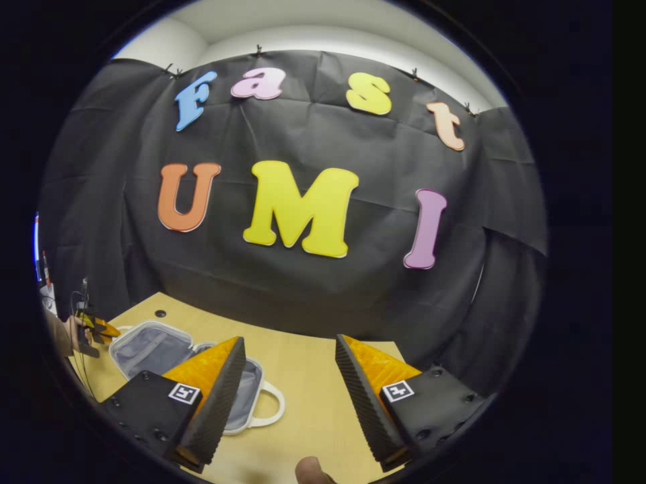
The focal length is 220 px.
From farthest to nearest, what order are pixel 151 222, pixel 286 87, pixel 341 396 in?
pixel 151 222, pixel 286 87, pixel 341 396

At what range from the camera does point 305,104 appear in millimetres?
630

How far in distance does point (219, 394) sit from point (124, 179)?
4.091 feet

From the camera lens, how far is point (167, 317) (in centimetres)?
59.8

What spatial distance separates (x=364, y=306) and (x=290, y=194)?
1.671 feet

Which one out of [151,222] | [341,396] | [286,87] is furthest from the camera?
[151,222]

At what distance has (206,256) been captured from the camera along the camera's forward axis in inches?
27.78

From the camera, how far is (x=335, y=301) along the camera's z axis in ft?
2.32

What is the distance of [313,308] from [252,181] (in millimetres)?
549

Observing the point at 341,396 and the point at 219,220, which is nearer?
the point at 341,396

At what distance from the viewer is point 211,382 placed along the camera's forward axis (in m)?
0.07

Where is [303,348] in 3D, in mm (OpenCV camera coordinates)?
(-55, 431, 667)

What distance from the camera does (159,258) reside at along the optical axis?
722 millimetres

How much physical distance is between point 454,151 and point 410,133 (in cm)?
22.8

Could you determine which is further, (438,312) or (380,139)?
(438,312)

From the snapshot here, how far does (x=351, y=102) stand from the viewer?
645mm

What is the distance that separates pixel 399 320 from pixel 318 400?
19.25 inches

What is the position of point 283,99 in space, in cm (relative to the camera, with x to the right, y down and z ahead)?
(-12.1, -61.9, 62.1)

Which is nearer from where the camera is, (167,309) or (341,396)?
(341,396)

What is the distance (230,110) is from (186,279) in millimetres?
823

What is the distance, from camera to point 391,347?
0.77 meters

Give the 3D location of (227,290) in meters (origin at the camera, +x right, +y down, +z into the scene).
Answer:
(-0.351, 0.208, 0.713)

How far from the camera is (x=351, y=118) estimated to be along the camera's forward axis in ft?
2.14
